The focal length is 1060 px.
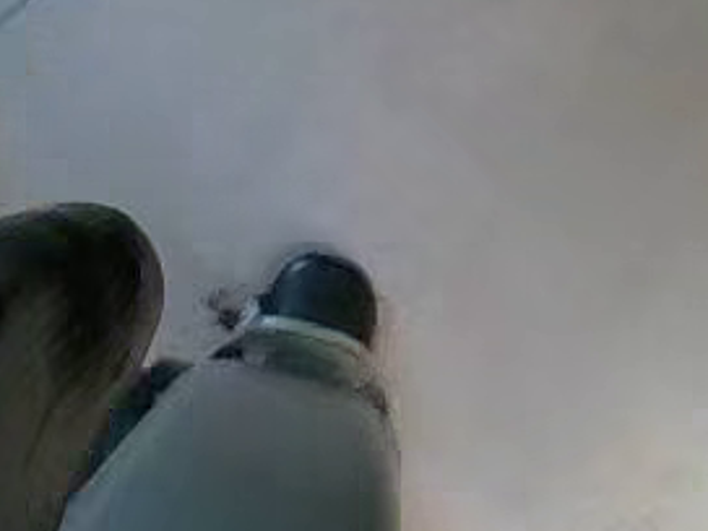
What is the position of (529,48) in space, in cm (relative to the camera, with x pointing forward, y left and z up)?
(60.9, -10.2, 12.7)

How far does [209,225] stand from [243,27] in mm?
118

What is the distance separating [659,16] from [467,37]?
4.46 inches

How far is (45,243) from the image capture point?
0.286ft

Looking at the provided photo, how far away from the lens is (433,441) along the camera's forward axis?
644 mm

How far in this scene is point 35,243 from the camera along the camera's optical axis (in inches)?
3.39

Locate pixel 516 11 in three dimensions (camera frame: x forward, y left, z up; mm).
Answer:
(606, -94, 148)

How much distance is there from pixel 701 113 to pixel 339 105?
213 mm

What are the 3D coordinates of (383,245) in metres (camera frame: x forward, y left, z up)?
(0.626, -0.018, 0.013)

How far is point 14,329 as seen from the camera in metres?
0.075

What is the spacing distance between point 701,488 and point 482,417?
13.9cm

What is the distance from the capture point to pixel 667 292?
24.80 inches

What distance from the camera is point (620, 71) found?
2.007ft

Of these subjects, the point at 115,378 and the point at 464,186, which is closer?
the point at 115,378

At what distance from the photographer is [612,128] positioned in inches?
24.28

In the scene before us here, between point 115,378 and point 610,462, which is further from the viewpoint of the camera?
point 610,462

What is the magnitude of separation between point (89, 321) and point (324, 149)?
535 millimetres

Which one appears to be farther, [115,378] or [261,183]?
[261,183]

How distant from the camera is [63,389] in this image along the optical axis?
0.274ft

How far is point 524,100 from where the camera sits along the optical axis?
2.014 ft

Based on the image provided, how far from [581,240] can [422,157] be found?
0.106 m
